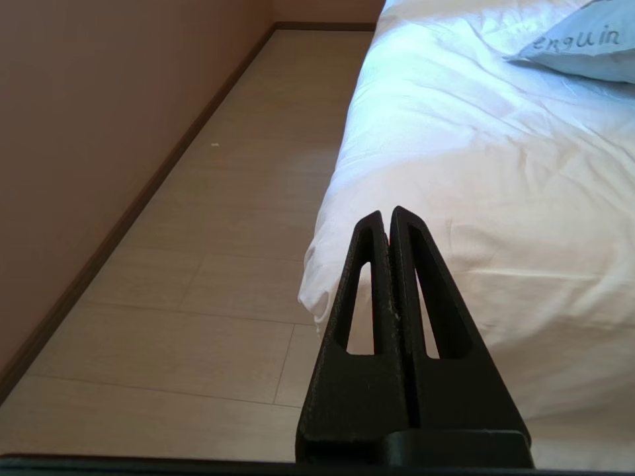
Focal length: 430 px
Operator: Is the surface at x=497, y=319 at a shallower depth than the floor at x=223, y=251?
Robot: Yep.
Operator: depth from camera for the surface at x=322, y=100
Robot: About 180.7 centimeters.
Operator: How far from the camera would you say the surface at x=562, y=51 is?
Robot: About 53.8 centimeters.
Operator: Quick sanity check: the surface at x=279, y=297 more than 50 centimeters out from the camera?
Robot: Yep.
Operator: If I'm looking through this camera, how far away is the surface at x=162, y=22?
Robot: About 143.5 centimeters.
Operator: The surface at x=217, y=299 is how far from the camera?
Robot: About 108.1 centimeters.
